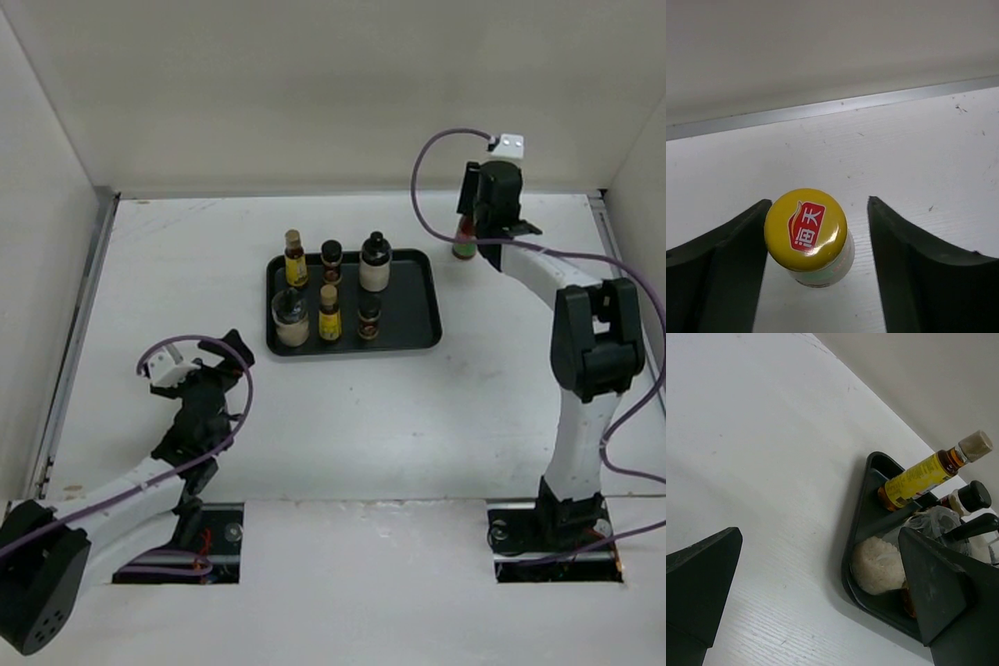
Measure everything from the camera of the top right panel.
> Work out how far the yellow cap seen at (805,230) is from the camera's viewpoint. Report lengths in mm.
104 millimetres
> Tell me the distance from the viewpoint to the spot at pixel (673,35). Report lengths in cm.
23.5 centimetres
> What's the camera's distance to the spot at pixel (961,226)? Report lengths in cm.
29.4 centimetres
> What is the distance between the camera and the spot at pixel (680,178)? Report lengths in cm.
31.1 centimetres
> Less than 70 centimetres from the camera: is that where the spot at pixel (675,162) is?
yes
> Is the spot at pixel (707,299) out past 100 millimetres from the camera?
no
